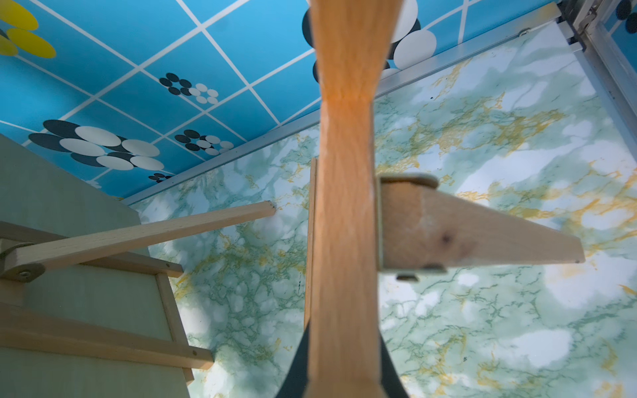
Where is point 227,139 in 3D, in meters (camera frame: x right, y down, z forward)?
(-0.187, -0.094, 0.401)

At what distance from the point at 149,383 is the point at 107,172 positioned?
423mm

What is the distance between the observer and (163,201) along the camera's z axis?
17.87 inches

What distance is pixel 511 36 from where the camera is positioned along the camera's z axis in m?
0.255

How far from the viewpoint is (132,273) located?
29.8cm

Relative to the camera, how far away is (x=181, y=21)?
23.4 centimetres

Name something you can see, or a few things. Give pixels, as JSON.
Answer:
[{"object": "easel bar", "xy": [344, 207]}]

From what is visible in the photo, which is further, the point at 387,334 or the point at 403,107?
the point at 403,107

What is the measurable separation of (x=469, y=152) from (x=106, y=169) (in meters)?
0.647

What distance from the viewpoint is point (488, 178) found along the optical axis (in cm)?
22.8

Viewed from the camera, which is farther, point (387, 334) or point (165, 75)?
point (165, 75)

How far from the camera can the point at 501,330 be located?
0.196 meters

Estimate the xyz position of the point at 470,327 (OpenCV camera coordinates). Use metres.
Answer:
(0.128, 0.114, 0.205)

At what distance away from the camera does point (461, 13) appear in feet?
0.816

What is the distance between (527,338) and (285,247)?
26.3cm

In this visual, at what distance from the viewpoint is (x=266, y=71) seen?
0.293 metres

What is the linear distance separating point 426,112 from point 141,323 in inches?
16.59

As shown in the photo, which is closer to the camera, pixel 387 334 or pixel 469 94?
pixel 387 334
